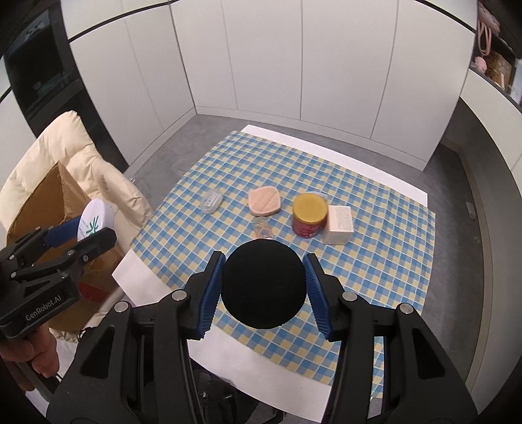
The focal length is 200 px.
The distance from the pink puff at (x=264, y=202) to the round black disc at (x=263, y=287) is 277 mm.
Measured from the camera, the closer of the small bottle and the yellow-lidded jar is the yellow-lidded jar.
Looking at the round black disc and the cream box, what sits nearer the lens is the round black disc.
The pink puff is at a depth of 381 mm.
